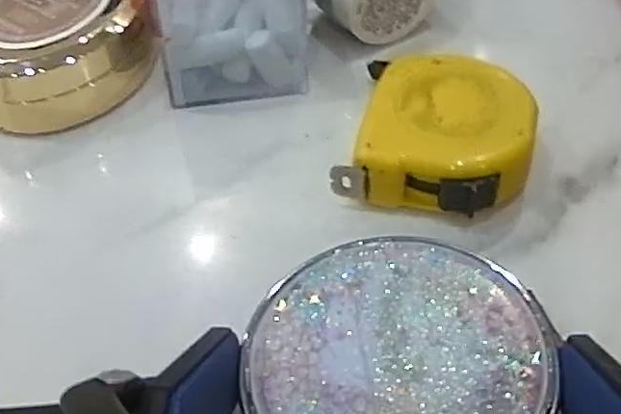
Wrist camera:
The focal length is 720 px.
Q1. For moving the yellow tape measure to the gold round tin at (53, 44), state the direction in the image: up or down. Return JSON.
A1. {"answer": "up"}

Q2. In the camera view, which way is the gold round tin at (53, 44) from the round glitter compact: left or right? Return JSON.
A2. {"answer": "left"}

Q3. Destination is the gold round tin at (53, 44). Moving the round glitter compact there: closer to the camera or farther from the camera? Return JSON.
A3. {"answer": "farther"}

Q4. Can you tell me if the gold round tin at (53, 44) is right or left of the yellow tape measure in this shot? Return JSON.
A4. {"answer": "left"}

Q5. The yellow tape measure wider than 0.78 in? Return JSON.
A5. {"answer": true}

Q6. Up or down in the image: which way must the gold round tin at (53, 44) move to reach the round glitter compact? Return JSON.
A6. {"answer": "down"}

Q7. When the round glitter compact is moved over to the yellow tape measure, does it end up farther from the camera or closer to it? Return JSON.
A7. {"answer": "farther"}

